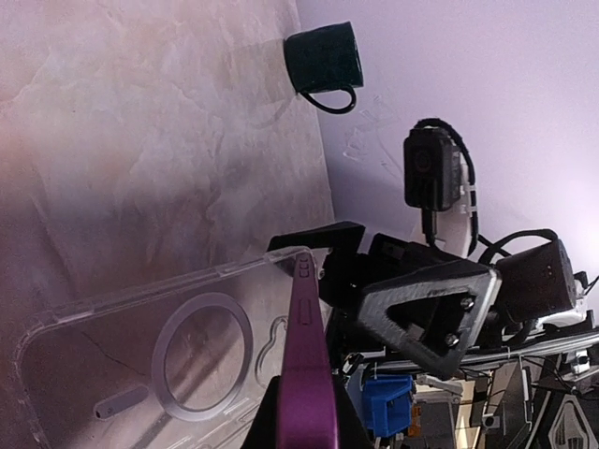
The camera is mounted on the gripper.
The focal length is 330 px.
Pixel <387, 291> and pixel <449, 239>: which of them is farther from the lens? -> Pixel <449, 239>.
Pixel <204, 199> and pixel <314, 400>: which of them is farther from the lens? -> Pixel <204, 199>.
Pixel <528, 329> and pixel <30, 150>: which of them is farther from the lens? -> Pixel <528, 329>.
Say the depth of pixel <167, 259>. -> 0.141m.
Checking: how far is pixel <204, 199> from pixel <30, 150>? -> 0.106m.
